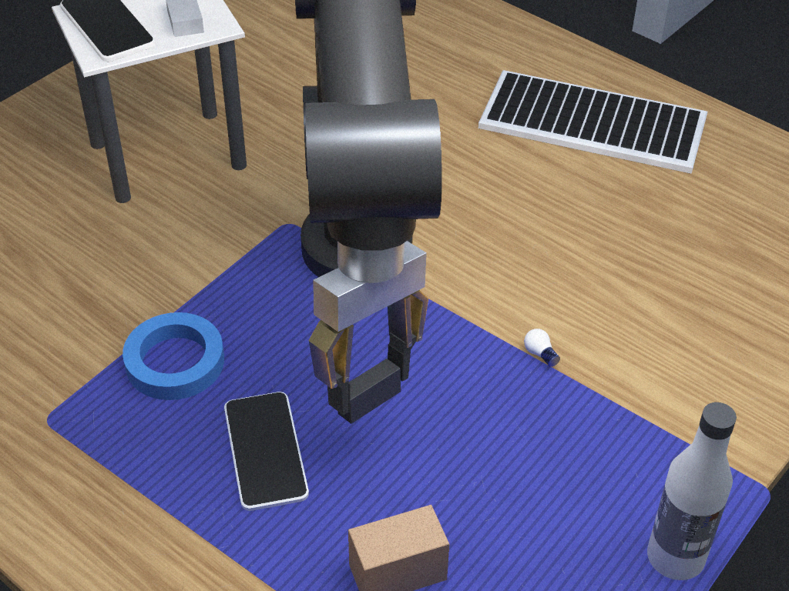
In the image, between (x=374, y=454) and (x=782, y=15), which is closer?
(x=374, y=454)

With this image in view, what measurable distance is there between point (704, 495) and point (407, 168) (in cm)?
41.6

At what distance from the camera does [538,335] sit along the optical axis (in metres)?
1.48

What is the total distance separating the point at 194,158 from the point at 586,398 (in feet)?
2.13

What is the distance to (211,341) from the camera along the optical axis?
147.5 cm

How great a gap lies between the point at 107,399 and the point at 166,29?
467mm

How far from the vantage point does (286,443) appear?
1.39 metres

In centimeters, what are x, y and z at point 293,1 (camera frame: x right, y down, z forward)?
(-16.0, -46.5, 200.7)

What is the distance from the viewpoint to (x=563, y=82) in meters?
1.84

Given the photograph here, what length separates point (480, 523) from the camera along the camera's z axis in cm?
133.2

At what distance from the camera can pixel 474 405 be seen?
144.3 centimetres

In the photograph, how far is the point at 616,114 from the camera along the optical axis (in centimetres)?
179.2

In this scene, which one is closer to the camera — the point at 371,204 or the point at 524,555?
the point at 371,204

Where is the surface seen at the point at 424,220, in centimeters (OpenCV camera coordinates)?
(3.9, -9.8, 165.7)

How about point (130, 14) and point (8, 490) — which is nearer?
point (8, 490)

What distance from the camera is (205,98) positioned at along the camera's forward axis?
1774 mm

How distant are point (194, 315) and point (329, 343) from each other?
1.139ft
